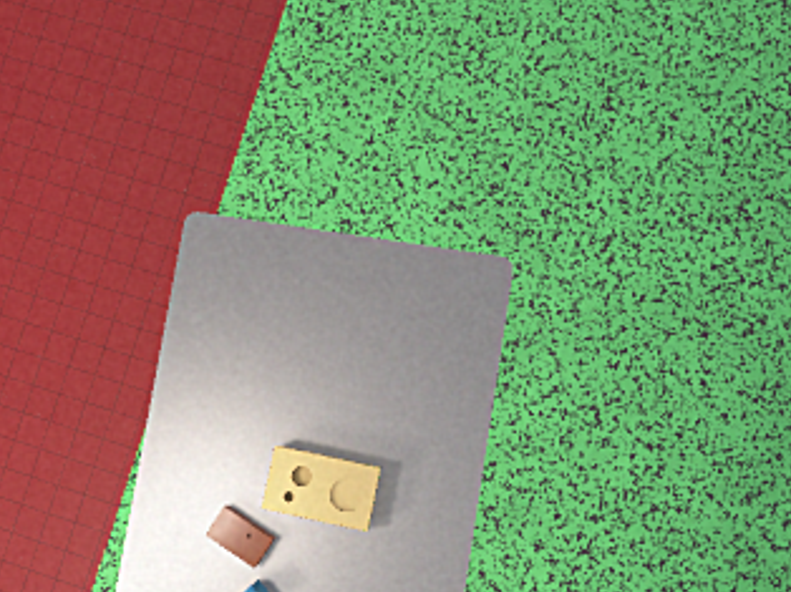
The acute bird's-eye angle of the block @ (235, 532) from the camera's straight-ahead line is 58°.
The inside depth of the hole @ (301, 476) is 0.7 inches.
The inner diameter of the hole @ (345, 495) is 1.3 inches.
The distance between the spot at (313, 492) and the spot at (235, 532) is 4.0 inches.
